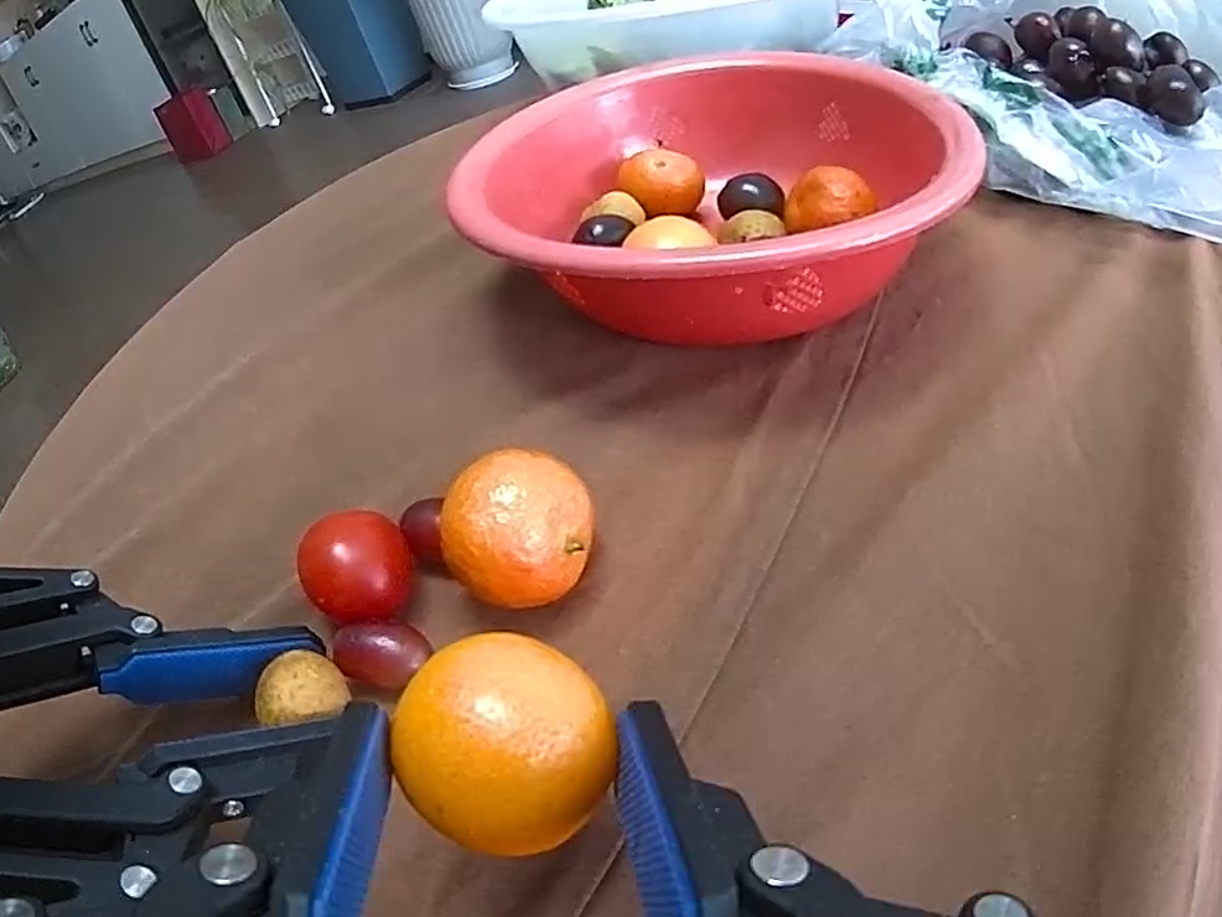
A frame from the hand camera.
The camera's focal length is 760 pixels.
To get to the tomato at 356,568, must the tangerine at 658,176 move right or left in the picture?
left
The tomato at 356,568 stays where it is. Does the red bowl at 776,114 need to move up or down in the image to get there?
down
Look at the red bowl at 776,114: is the tomato at 356,568 to its left or its right in the photo?
left
Quick check: is the orange fruit at 500,741 narrow enough for fingers that open to 0.8 inches?
no
Looking at the gripper camera image, is the tomato at 356,568 narrower than 0.54 inches?
no
In the photo, compared with the tomato at 356,568, is the tangerine at 658,176 down or up?
up
Which way, closer to the camera or farther from it, must the tomato at 356,568 be carried to arrive at the tangerine at 658,176?
farther
